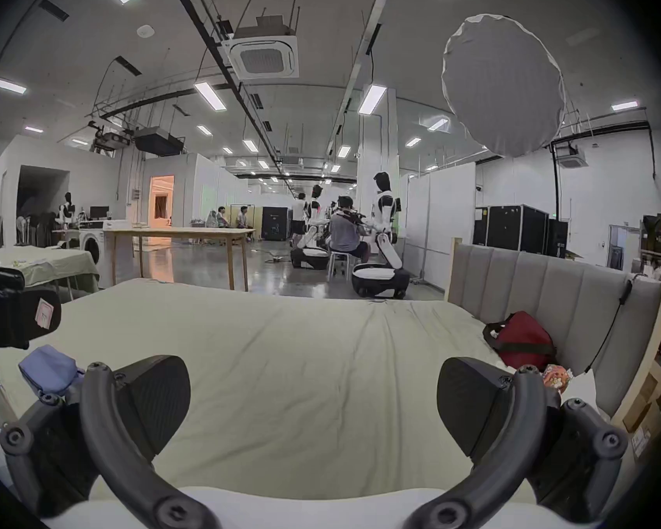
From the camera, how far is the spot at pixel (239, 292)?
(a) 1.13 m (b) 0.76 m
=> a
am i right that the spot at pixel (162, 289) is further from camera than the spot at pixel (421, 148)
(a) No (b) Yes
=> a
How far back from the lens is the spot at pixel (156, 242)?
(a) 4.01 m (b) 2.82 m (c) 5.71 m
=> c
